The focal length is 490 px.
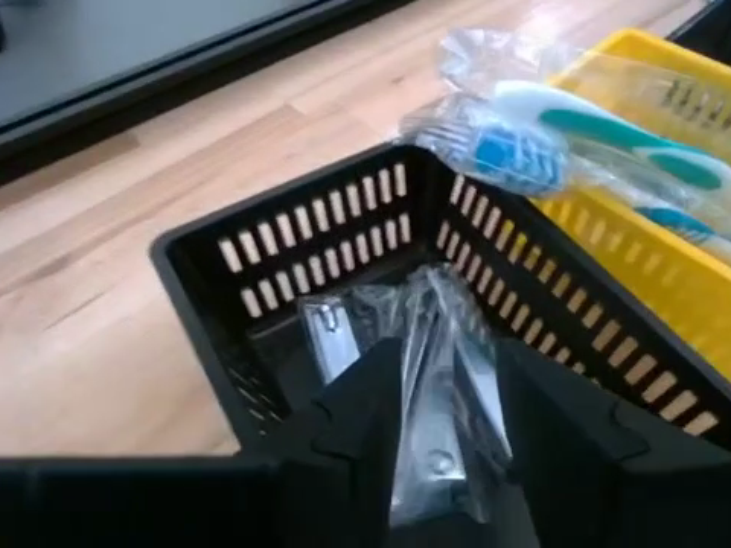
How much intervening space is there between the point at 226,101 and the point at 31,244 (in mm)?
122

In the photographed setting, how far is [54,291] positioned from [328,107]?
16.0 cm

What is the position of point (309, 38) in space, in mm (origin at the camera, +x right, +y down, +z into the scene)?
(-34, -148, 314)

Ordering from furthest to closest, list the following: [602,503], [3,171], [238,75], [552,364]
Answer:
[238,75] > [3,171] > [552,364] > [602,503]

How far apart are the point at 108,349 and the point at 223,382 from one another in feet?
0.304

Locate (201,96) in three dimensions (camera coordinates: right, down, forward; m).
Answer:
(-0.091, -0.099, 0.284)

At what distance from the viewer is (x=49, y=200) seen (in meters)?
0.236

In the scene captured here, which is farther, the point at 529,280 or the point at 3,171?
the point at 3,171

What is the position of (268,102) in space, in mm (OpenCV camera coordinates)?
(-53, -95, 280)

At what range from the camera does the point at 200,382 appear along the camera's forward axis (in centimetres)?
18.1

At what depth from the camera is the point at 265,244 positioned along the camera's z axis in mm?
173

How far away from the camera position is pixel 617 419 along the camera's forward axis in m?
0.064

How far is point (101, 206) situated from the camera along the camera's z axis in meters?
0.233

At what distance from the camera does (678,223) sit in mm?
162

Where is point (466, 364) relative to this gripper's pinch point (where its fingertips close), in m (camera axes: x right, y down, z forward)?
(0.015, 0.010, 0.056)

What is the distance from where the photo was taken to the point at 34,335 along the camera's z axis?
19.4 cm

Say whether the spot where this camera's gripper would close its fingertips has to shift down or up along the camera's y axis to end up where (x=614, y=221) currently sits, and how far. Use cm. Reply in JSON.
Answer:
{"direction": "up", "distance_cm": 3.8}

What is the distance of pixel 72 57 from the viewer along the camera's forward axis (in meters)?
0.293

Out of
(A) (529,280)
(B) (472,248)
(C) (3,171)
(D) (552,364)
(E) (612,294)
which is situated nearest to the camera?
(D) (552,364)

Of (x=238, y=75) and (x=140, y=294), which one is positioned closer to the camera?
(x=140, y=294)

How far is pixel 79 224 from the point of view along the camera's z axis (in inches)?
8.93

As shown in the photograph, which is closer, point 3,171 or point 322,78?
point 3,171

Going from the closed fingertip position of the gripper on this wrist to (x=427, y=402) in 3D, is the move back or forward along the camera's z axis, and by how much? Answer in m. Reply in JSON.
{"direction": "forward", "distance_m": 0.045}

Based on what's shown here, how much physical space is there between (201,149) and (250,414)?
17.7 cm

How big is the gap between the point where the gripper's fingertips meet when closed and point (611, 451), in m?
0.052

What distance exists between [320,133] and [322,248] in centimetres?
10.1

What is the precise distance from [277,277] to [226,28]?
19.5cm
